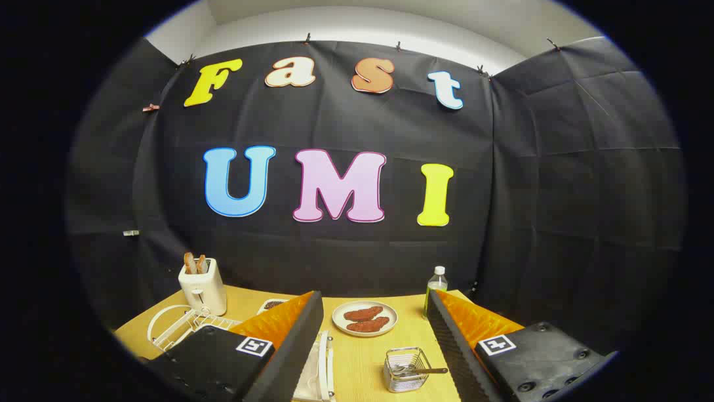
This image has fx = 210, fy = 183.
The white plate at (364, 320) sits 536 mm from the camera.
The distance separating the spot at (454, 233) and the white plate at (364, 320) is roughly 575 mm.
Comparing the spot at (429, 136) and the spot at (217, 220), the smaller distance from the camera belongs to the spot at (217, 220).
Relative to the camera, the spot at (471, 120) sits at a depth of 876 mm.
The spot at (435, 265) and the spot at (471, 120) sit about 811 mm from each other.
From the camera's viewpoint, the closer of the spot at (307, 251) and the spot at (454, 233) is the spot at (307, 251).
